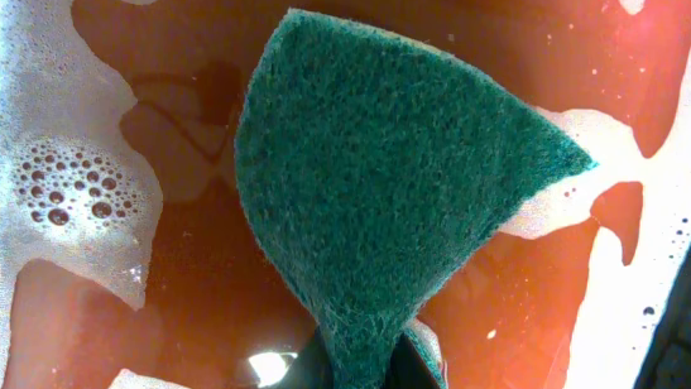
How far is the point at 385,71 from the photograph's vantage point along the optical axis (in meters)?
0.07

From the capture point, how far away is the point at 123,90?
0.280 ft

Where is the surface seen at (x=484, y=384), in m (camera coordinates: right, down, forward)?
(0.039, 0.053, 0.112)

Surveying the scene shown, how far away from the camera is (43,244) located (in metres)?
0.09

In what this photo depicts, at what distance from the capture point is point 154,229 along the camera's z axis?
0.296 feet

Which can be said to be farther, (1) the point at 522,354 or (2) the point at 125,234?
(1) the point at 522,354

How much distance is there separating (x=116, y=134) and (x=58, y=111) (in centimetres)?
1.1

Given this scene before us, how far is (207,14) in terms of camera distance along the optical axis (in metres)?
0.09

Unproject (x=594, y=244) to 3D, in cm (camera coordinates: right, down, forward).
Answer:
(6.8, 1.4, 10.9)

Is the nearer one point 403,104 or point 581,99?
point 403,104

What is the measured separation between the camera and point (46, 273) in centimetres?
8.9

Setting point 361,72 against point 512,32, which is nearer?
point 361,72

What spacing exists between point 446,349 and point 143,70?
9.8cm

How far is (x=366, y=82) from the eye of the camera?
7.3 centimetres

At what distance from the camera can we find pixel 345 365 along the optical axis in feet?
0.25

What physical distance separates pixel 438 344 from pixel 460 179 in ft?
0.17

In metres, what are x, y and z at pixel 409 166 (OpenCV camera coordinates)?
(0.012, -0.005, 0.075)

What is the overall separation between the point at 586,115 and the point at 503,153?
40mm

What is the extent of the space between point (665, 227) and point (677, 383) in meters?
0.04

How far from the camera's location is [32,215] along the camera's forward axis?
85 millimetres

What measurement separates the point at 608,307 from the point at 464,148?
0.249 ft
